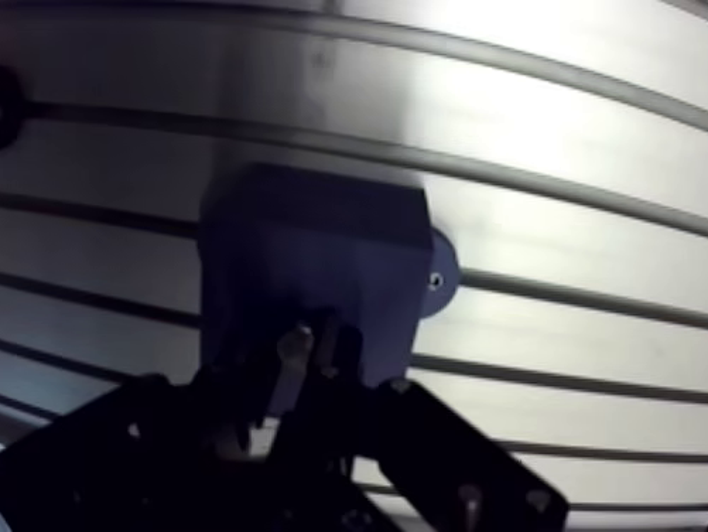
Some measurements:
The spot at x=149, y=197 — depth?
242 mm

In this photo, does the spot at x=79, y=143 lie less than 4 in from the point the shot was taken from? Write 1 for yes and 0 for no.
0

